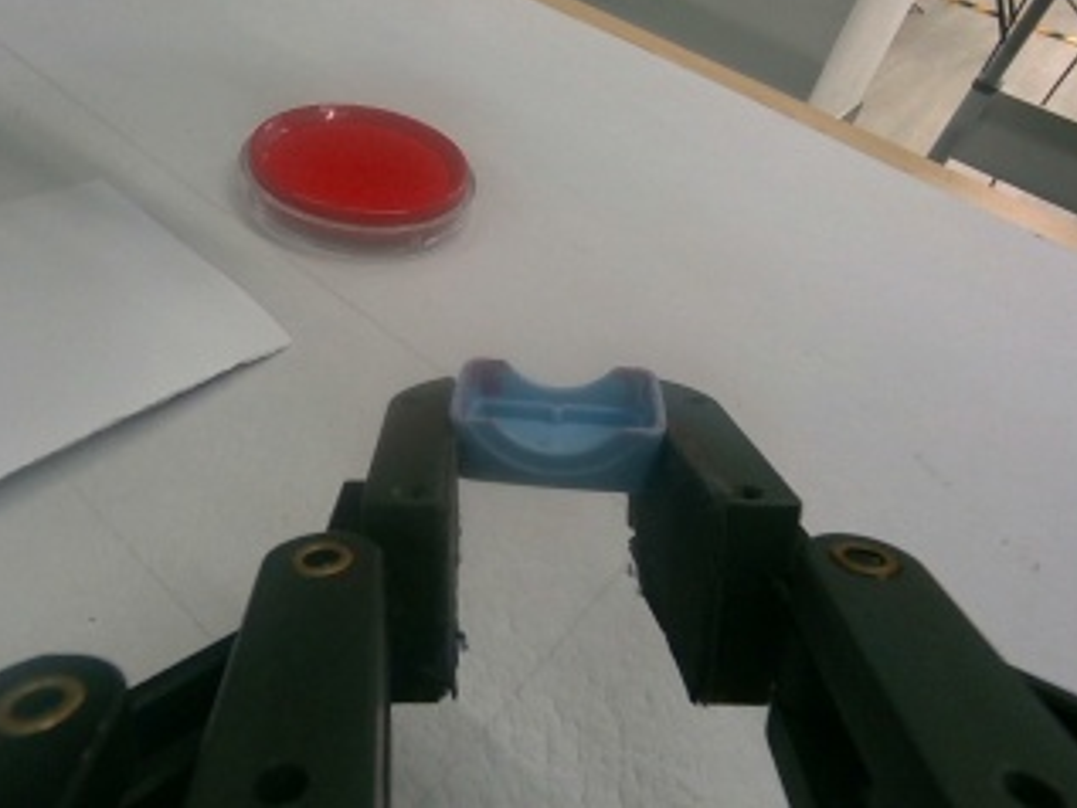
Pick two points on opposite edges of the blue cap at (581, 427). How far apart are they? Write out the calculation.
Actual size ≈ 2.2 cm
Edge pixels: (452, 421), (662, 432)
Apparent size = √((662 − 452)² + (432 − 421)²) = 210 px
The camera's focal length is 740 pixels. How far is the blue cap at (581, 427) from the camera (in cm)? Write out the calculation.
Depth = focal length × actual size / apparent size = 740 × 2.2 / 210 = 7.8 cm
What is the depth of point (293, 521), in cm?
16.4
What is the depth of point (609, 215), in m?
0.286
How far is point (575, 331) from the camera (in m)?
0.232
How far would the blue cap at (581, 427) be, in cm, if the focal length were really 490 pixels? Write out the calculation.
Depth = focal length × actual size / apparent size = 490 × 2.2 / 210 = 5.1 cm
